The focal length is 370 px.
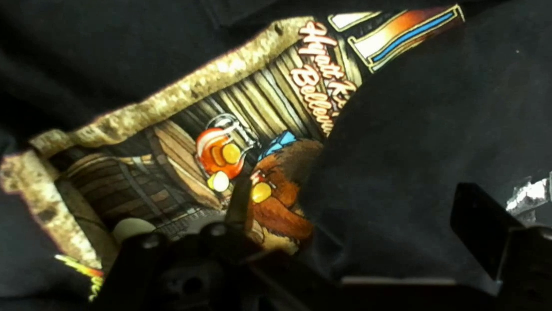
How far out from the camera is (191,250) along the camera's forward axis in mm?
112

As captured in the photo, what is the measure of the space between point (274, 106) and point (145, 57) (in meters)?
0.063

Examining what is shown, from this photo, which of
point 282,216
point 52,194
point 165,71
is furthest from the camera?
point 282,216

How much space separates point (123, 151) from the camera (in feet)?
0.592

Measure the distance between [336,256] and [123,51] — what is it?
130mm

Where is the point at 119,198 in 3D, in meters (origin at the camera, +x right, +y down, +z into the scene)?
(-0.084, 0.023, 0.201)

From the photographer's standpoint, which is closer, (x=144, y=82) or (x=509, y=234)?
(x=509, y=234)

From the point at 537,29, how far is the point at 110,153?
8.07 inches

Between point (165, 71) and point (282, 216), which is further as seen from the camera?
point (282, 216)

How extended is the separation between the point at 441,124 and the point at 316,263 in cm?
8.4

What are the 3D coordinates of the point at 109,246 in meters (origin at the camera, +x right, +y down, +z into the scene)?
(-0.075, 0.041, 0.168)

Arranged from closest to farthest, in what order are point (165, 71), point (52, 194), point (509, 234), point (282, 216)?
point (509, 234) < point (52, 194) < point (165, 71) < point (282, 216)

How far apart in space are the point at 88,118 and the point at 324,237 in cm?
12.0

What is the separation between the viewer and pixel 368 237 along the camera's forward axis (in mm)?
159

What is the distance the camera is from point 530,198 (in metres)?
0.182

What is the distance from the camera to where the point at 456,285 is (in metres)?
0.093

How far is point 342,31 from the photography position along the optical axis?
170 mm

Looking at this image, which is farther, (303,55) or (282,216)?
(282,216)

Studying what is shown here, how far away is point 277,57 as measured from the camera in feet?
0.565

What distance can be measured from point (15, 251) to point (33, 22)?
9.7 cm

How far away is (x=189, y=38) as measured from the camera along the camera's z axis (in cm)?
16.4

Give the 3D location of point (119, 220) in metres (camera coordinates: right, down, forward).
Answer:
(-0.088, 0.036, 0.209)

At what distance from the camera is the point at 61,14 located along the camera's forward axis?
0.155 meters
